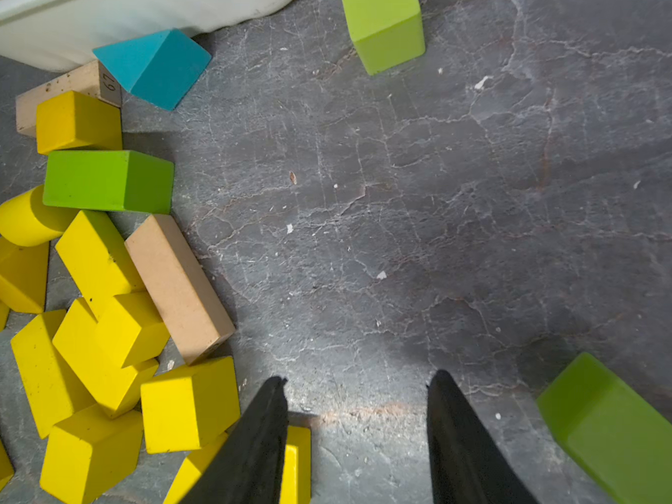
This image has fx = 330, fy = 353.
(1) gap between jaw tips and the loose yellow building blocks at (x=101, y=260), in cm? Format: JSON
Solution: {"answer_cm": 17.4}
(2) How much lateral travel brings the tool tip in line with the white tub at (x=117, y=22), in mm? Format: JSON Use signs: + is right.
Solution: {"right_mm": -122}
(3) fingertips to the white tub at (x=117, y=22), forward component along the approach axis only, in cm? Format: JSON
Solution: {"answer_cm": 12.9}
